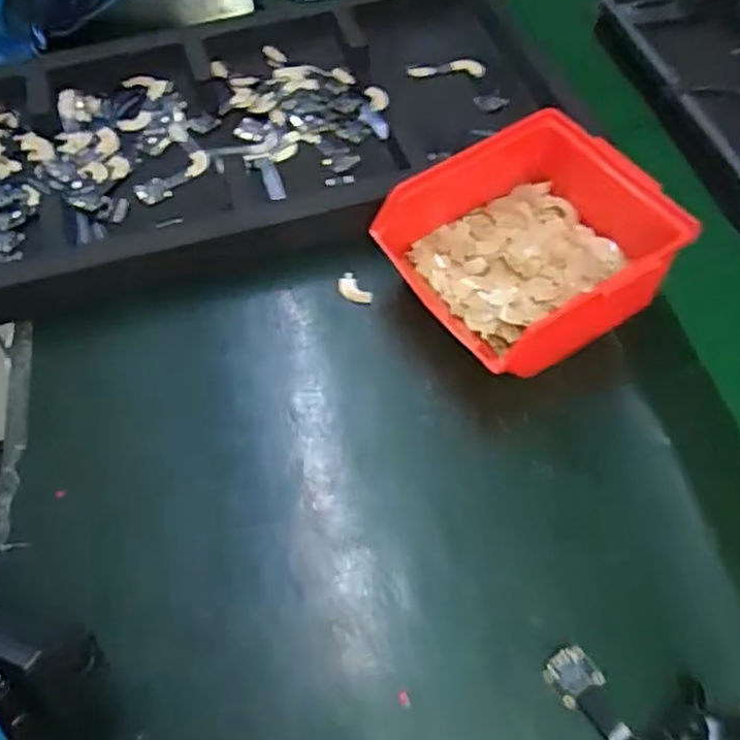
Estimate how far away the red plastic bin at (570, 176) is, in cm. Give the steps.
Opposite edges: (436, 319), (637, 165)
Real span ≈ 14.4 cm
Span in the image = sqrt((637 - 436)^2 + (319 - 165)^2) = 253 px
Focal length ≈ 700 px
Depth = focal length * real span / span in the image = 700 * 14.4 / 253 = 39.8 cm
